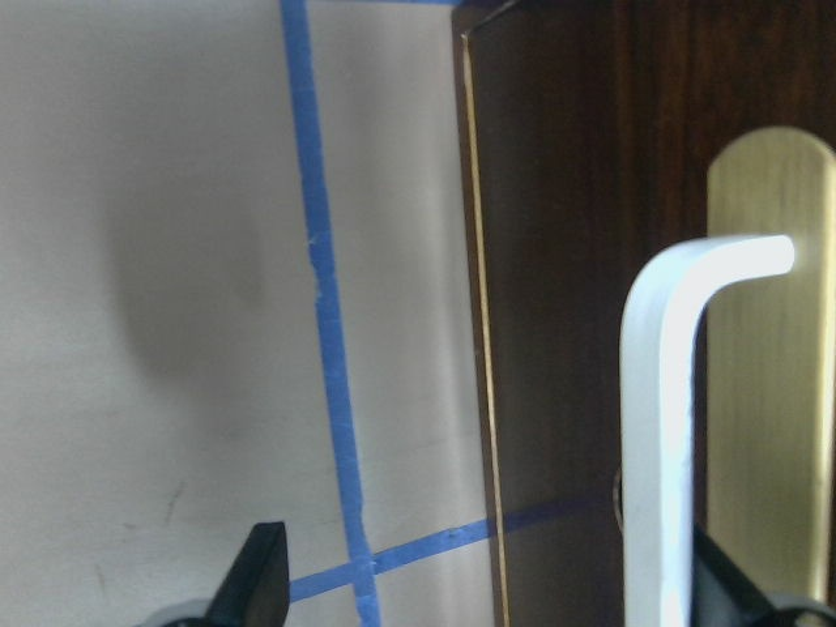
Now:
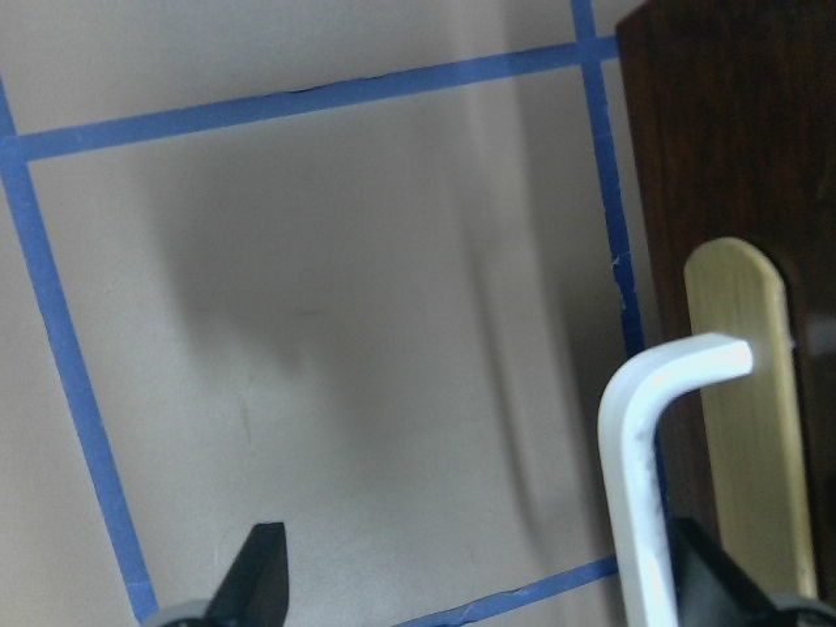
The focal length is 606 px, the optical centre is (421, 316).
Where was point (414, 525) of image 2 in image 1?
[20, 542]
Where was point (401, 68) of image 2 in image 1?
out of view
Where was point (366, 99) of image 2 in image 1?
out of view
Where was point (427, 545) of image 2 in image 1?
[38, 567]
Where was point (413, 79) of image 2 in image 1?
out of view
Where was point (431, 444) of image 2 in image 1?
[49, 442]
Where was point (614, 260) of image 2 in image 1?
[311, 239]
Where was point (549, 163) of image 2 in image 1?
[232, 112]
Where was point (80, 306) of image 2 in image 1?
out of view
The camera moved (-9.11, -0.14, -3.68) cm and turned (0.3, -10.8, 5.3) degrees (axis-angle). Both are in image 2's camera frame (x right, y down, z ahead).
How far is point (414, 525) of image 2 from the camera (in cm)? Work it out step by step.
Match in image 1: (20, 542)
Lens distortion: small
With the camera's turn undone = (20, 542) rotated by (-0.3, 10.8, -5.3) degrees = (187, 552)
Disparity in x = 187 - 414 = -227 px
Pixels from centre = 187 - 421 = -234 px
Depth = (focal length * move right - pixels from centre * move ahead) / disparity = (606 * (-9.11) - (-234) * (-3.68)) / (-227) = (-5520.66 - 861.12) / (-227) = -6381.78 / (-227) = 28.1 cm
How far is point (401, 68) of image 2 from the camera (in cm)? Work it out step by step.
Match in image 1: out of view, so can't triangulate
Estimated depth ≈ 25.6 cm
